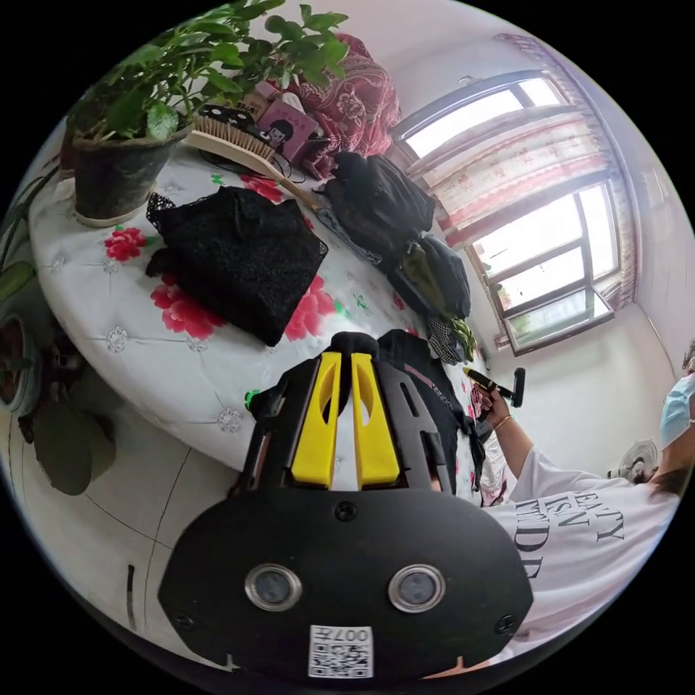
I need the depth offset of the spot at pixel (466, 186) relative to the spot at pixel (312, 456), please. Answer: The spot at pixel (466, 186) sits 1.18 m further back.
What is the depth value of the spot at pixel (195, 347)? Answer: It's about 0.26 m away.
Which of the spot at pixel (469, 211) and the spot at pixel (510, 242) is at the front, depth-wise? Answer: The spot at pixel (469, 211) is nearer the lens.
Find the distance between the spot at pixel (527, 338) and the camera. Answer: Somewhere near 2.01 m.
How far off is the spot at pixel (192, 313) from whoever took this picture? Answer: 0.27 m.
Could you work out the distance between the spot at pixel (466, 186) and the spot at pixel (312, 456)? Answer: 2.18 m
